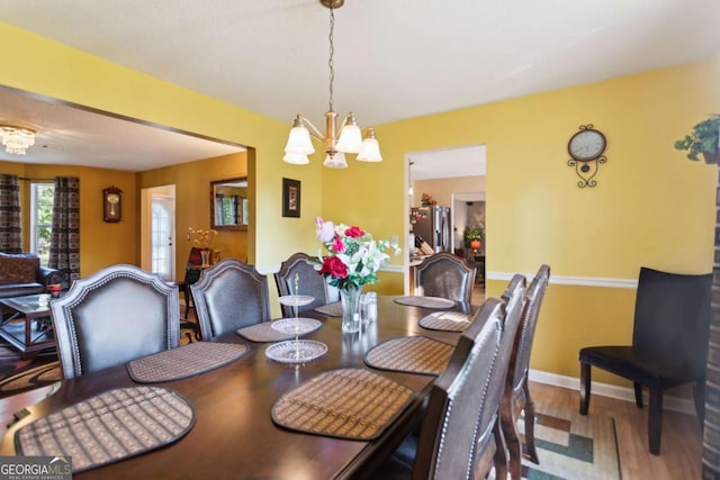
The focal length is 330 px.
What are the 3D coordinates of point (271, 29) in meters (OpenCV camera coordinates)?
(-0.50, -1.20, 1.90)

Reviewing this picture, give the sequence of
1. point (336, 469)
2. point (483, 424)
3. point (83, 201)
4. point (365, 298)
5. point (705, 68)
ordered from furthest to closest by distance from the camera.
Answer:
point (83, 201) > point (705, 68) > point (365, 298) > point (483, 424) > point (336, 469)

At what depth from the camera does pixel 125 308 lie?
1451mm

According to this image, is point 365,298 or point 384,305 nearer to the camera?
point 365,298

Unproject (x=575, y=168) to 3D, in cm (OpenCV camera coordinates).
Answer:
(170, -57, 265)

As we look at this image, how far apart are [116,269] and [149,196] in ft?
18.6

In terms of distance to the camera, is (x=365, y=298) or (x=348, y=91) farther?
(x=348, y=91)

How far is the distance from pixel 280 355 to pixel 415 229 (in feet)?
18.4

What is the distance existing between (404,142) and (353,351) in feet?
8.47

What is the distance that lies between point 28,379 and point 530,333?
12.4ft

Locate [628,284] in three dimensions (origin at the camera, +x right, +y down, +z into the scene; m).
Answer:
(1.99, 0.33, 2.48)

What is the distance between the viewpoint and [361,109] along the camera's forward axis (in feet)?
10.3

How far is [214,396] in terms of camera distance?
102cm

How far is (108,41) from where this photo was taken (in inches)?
79.7

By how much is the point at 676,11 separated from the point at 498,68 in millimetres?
900

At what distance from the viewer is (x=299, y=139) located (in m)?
1.75

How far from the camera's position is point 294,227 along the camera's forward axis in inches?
147

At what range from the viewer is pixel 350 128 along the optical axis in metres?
1.75

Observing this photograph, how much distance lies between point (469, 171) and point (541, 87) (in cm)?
393

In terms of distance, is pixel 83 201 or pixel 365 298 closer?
pixel 365 298

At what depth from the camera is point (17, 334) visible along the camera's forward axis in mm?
3416

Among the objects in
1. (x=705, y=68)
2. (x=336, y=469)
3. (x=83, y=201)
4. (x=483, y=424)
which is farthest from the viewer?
(x=83, y=201)

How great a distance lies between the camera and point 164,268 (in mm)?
6367
